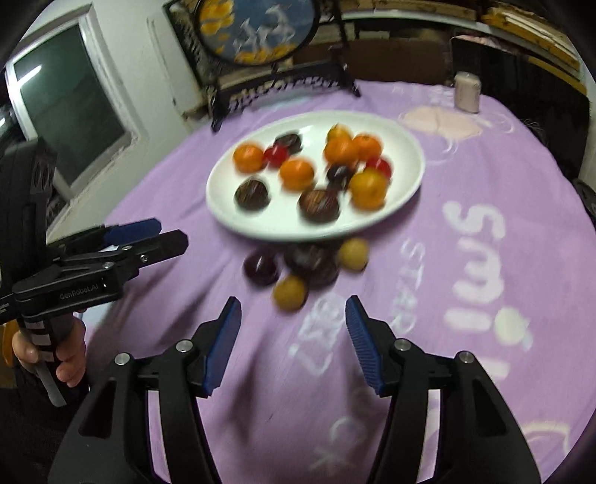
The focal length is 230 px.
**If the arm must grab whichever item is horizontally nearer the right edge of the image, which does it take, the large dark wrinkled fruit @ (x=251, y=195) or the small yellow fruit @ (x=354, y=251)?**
The small yellow fruit

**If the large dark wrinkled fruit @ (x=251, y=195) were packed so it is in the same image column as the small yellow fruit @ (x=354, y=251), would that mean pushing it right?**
Yes

